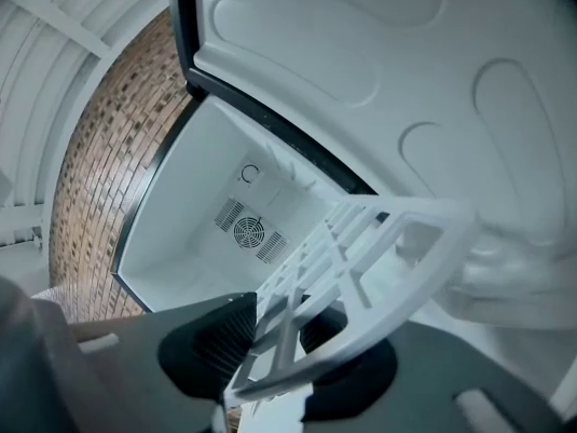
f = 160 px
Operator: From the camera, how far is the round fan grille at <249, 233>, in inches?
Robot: I'd say 16.4 in.
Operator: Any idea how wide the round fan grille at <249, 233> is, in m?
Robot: I'd put it at 0.077 m.
